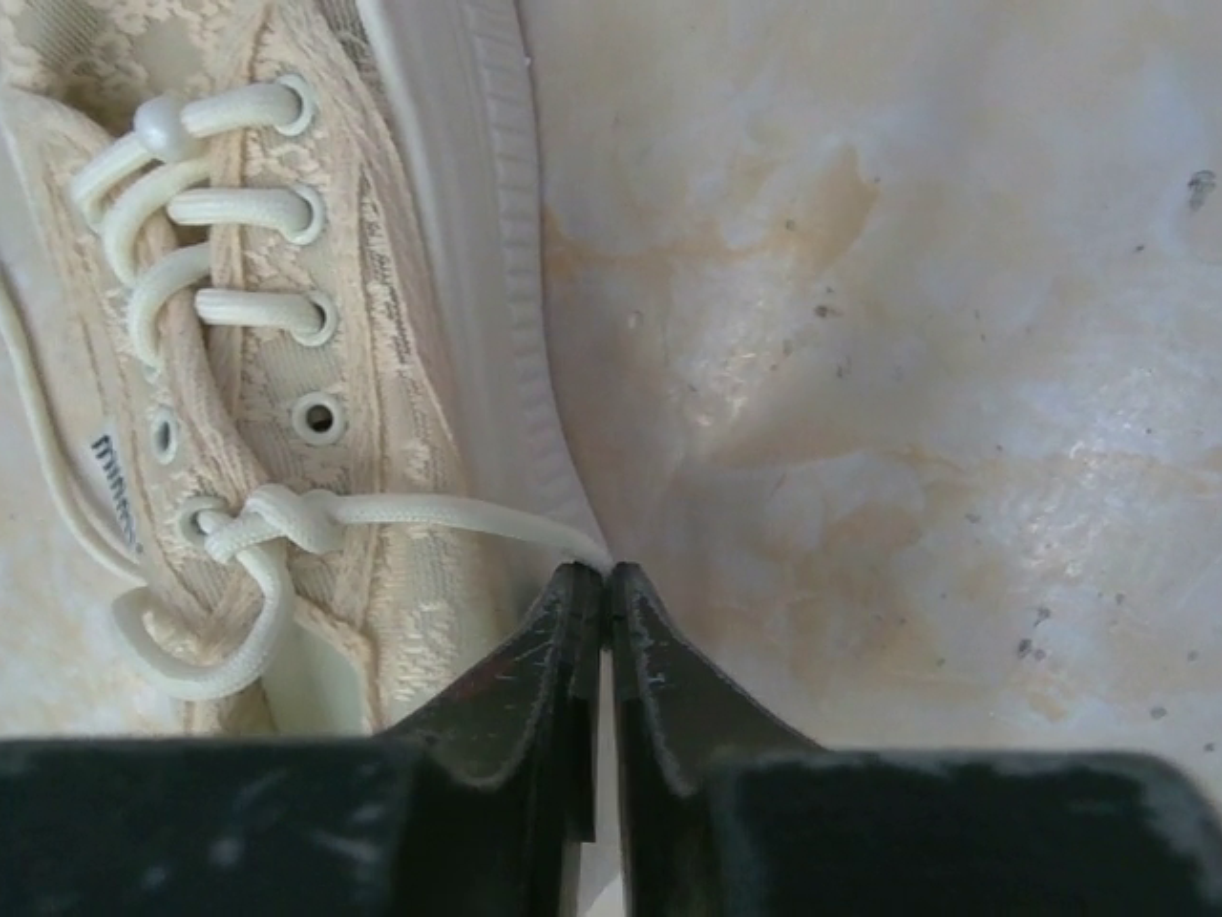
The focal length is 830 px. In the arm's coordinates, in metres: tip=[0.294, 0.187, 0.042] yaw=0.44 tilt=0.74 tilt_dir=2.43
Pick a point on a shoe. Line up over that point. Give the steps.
Shoe: at (272, 148)
Where the gripper would land: (651, 535)
Gap right in the image ≈ -0.045 m
Gap up in the image ≈ 0.072 m
Image right, in the arm's axes = (cos(yaw), sin(yaw)) = (cos(0.44), sin(0.44)) = (0.905, 0.426)
Image up, in the arm's axes = (-sin(yaw), cos(yaw)) = (-0.426, 0.905)
Move = gap right · image right + gap up · image up = -0.045 · (0.905, 0.426) + 0.072 · (-0.426, 0.905) = (-0.071, 0.046) m
Target = tip + move = (0.294, 0.187) + (-0.071, 0.046) = (0.223, 0.233) m
Length of the move = √((-0.071)² + 0.046²) = 0.085 m
Lined up to begin with (within 0.02 m)? 0.085 ≥ 0.02, so no
